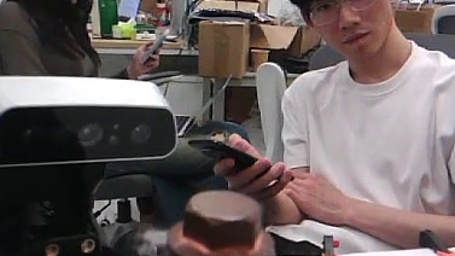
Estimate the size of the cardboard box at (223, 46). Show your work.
True span: about 18.7 cm
Edge pixels: (223, 22), (223, 76)
Apparent span = 76 - 22 = 54 px
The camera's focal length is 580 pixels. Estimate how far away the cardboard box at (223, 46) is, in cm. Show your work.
Depth = focal length * true span / apparent span = 580 * 18.7 / 54 = 200.9 cm
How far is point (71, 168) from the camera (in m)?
0.211
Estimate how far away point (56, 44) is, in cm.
168.1
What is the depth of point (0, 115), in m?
0.185
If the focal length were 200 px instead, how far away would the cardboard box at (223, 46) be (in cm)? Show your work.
Depth = focal length * true span / apparent span = 200 * 18.7 / 54 = 69.3 cm
